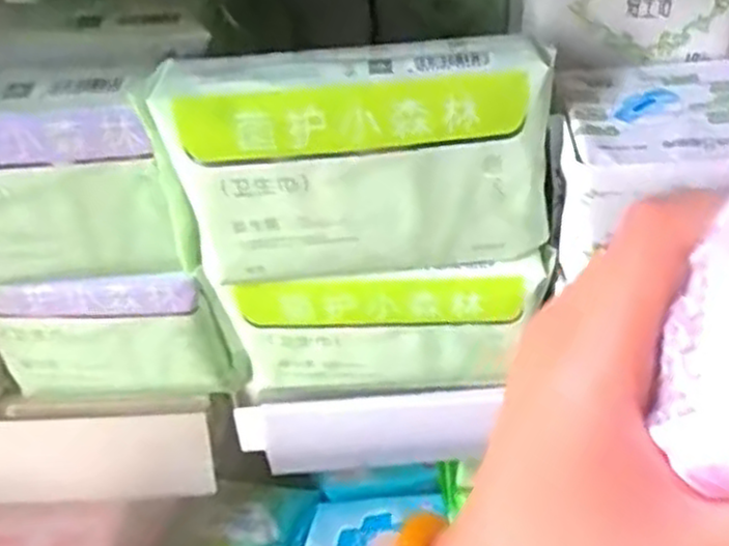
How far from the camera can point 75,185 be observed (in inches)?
13.79

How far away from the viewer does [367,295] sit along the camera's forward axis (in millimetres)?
367

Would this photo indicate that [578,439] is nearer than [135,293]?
Yes

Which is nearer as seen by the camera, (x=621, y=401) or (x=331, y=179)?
(x=621, y=401)

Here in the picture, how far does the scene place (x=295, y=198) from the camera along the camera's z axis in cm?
33.1

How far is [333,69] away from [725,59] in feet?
0.552

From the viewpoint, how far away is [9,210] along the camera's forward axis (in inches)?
14.26

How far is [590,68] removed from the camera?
1.110 ft

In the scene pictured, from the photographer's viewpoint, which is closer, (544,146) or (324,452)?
(544,146)

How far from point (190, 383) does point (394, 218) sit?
16.1 centimetres

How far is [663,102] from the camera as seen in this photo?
0.318 metres

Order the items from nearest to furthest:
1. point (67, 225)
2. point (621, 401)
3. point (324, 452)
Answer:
point (621, 401)
point (67, 225)
point (324, 452)

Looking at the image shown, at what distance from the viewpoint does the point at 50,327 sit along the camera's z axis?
41.1cm

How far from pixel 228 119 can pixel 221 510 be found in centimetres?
29.8

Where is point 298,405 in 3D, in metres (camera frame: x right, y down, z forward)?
(-0.035, 0.073, 0.436)

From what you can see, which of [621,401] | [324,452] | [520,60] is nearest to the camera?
[621,401]

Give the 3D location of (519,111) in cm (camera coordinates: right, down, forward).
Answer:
(6.1, -6.4, 30.9)

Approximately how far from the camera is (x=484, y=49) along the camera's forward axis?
0.317m

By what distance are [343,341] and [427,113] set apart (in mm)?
132

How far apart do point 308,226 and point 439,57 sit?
0.288 feet

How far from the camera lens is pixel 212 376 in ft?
1.399

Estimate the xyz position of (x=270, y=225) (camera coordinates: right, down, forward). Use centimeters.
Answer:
(-3.8, -1.9, 33.9)

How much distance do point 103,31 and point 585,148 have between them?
9.10 inches
